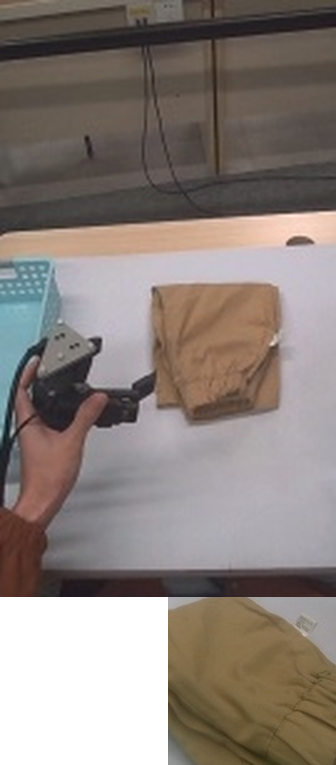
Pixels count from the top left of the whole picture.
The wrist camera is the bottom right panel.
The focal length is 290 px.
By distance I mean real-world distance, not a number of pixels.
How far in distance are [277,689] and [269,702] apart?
21 millimetres

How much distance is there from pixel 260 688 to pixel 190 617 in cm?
12.3

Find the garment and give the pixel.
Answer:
[225,680]

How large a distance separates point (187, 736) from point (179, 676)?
0.05 meters

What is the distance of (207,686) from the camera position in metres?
0.21

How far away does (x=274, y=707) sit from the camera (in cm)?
20.3

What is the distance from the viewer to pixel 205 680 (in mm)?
222

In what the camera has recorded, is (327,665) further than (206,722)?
Yes

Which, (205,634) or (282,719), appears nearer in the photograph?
(282,719)

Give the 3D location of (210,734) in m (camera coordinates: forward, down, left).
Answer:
(0.204, 0.038, 0.030)

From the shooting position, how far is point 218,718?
7.89 inches

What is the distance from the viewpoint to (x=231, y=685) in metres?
0.22

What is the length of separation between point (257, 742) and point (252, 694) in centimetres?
3.7

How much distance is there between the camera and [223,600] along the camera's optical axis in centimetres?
33.5

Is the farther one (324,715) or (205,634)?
(205,634)

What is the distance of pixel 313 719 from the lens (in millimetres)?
201

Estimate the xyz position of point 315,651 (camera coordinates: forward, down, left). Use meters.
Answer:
(0.264, -0.026, -0.053)

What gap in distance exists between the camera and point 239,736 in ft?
0.64
